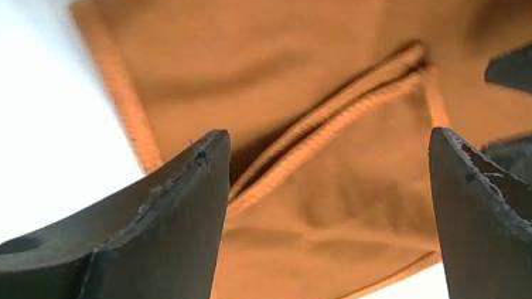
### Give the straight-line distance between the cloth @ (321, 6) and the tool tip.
The Euclidean distance from the gripper fingertips to the cloth @ (321, 6) is 9.1 cm.

